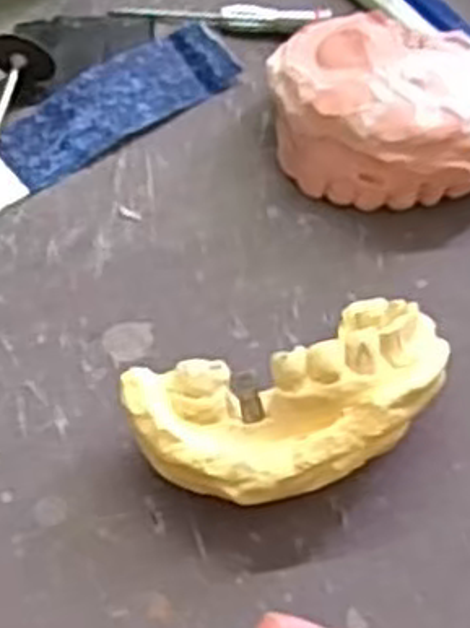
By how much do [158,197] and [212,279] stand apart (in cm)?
2.7

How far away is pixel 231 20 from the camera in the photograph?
0.992ft

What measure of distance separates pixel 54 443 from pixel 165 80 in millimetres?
106

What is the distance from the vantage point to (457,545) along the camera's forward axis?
0.750ft

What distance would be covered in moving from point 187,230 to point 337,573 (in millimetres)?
91

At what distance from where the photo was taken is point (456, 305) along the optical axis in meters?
0.26

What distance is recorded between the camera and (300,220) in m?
0.27

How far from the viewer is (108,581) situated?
218mm

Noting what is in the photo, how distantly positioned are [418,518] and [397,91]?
0.317 feet

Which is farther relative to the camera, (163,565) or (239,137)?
(239,137)

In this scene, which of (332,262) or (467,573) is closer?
(467,573)

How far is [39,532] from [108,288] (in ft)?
0.20

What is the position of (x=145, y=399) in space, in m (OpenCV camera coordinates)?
(-0.018, 0.017, 0.217)

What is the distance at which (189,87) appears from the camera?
29.0 centimetres

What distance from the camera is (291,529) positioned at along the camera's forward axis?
22.7cm

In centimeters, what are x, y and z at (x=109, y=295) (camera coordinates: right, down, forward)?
(-2.9, -0.4, 25.6)

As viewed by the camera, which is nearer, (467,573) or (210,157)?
(467,573)

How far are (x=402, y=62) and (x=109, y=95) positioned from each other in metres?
0.07

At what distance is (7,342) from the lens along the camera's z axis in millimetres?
246

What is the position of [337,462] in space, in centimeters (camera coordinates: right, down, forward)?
(2.0, 2.9, 21.4)

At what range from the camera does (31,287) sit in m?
0.26
